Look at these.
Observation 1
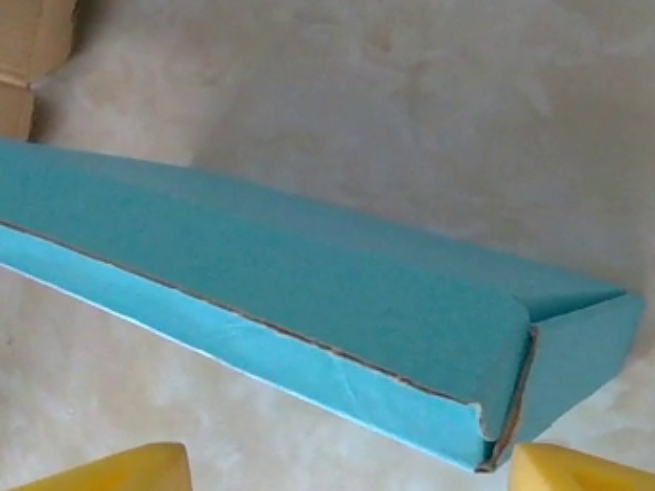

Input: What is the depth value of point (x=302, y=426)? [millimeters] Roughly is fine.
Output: The camera sees point (x=302, y=426) at a depth of 311 millimetres.
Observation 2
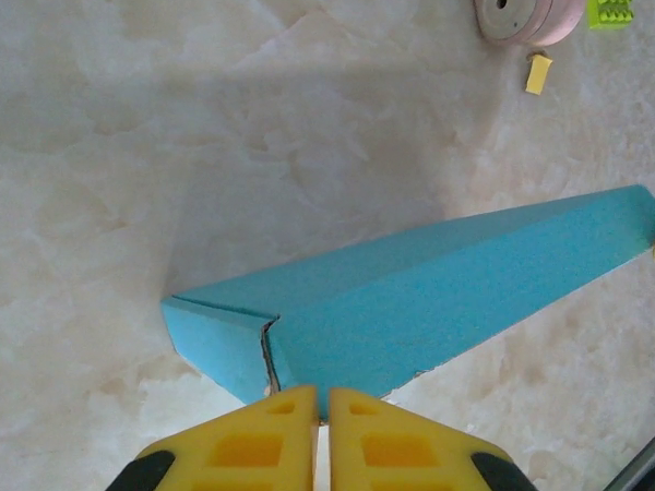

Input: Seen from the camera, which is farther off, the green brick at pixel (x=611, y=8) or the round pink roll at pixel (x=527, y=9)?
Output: Ranking the green brick at pixel (x=611, y=8) and the round pink roll at pixel (x=527, y=9) by depth, the farther comes out as the green brick.
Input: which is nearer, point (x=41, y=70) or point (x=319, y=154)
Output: Looking at point (x=41, y=70) and point (x=319, y=154), the camera sits closer to point (x=41, y=70).
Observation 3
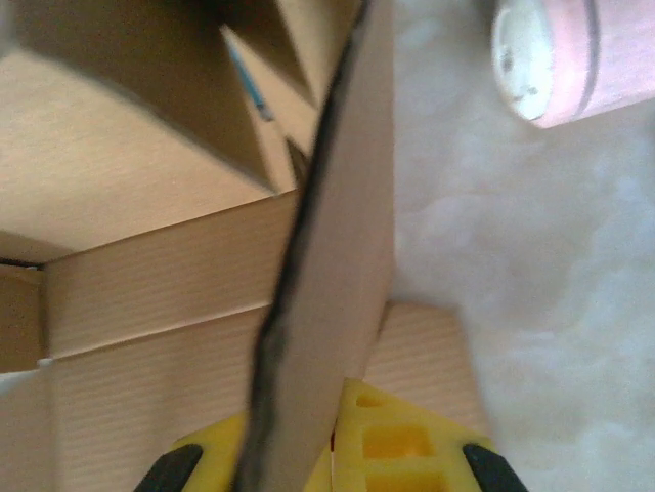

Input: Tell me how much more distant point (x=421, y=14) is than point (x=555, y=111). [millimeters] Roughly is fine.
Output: Compared with point (x=555, y=111), point (x=421, y=14) is farther from the lens by 51 millimetres.
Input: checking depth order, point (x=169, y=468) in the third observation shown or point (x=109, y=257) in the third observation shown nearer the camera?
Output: Comparing point (x=169, y=468) in the third observation shown and point (x=109, y=257) in the third observation shown, the smaller distance from the camera belongs to point (x=169, y=468) in the third observation shown.
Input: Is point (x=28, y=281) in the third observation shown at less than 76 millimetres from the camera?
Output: No
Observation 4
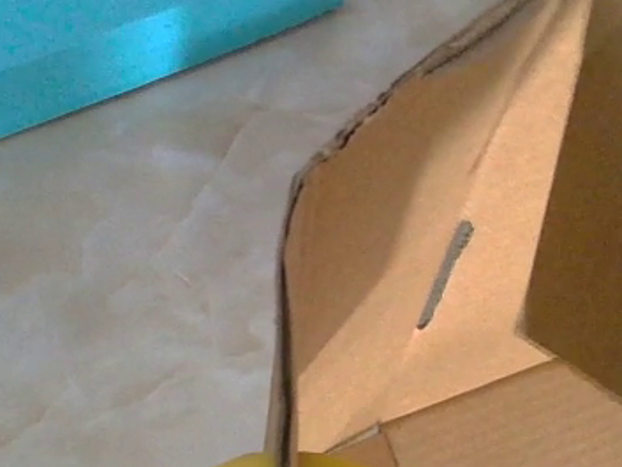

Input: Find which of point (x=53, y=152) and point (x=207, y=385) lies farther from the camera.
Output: From the camera's viewpoint, the farther of point (x=53, y=152) and point (x=207, y=385) is point (x=53, y=152).
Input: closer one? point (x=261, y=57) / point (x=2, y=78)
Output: For point (x=261, y=57) versus point (x=2, y=78), closer to the camera is point (x=2, y=78).
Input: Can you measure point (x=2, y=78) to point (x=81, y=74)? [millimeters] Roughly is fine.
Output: The straight-line distance between point (x=2, y=78) and point (x=81, y=74) is 28 millimetres.
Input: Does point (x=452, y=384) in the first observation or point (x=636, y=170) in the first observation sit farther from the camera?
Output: Given point (x=452, y=384) in the first observation and point (x=636, y=170) in the first observation, the farther one from the lens is point (x=636, y=170) in the first observation.
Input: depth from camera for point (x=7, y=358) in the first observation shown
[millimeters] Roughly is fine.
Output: Point (x=7, y=358) in the first observation shown appears at a camera distance of 406 millimetres.
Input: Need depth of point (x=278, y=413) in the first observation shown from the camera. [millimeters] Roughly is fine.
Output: Point (x=278, y=413) in the first observation shown is at a depth of 318 millimetres.
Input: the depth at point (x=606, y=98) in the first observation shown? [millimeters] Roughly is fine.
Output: The camera sees point (x=606, y=98) in the first observation shown at a depth of 252 millimetres.
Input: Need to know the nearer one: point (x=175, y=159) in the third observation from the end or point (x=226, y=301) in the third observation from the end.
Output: Of point (x=175, y=159) in the third observation from the end and point (x=226, y=301) in the third observation from the end, the lower depth value goes to point (x=226, y=301) in the third observation from the end.
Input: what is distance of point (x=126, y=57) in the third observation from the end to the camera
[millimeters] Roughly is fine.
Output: In camera coordinates, point (x=126, y=57) in the third observation from the end has a depth of 205 millimetres.
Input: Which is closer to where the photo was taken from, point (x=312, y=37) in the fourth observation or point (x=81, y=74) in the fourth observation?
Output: For point (x=312, y=37) in the fourth observation versus point (x=81, y=74) in the fourth observation, closer to the camera is point (x=81, y=74) in the fourth observation.
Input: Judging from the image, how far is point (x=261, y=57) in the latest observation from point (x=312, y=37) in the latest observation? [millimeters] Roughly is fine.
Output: Between point (x=261, y=57) in the latest observation and point (x=312, y=37) in the latest observation, the distance is 25 millimetres.
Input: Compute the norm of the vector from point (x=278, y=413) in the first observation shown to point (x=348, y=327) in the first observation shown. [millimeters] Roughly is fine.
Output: Between point (x=278, y=413) in the first observation shown and point (x=348, y=327) in the first observation shown, the distance is 185 millimetres.
